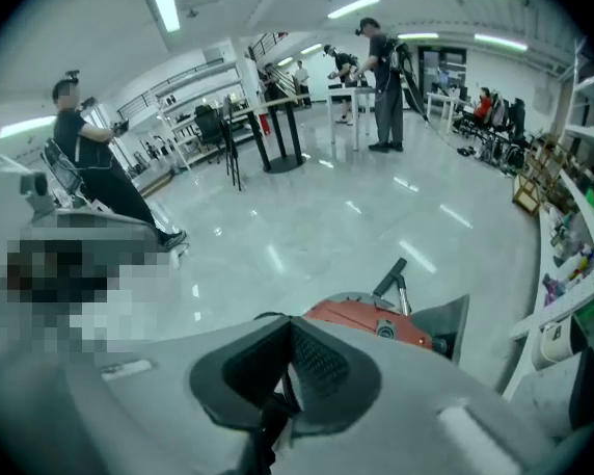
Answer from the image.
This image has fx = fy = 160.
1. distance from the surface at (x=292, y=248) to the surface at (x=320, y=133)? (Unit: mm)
2650 mm.
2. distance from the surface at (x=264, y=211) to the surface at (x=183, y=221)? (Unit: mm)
1009 mm.
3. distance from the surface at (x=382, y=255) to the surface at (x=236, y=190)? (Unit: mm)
1584 mm.
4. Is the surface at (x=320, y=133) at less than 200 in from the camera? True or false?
True.
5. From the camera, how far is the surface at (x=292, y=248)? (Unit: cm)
97.7 cm.
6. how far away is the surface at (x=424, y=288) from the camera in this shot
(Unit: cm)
64.4 cm.
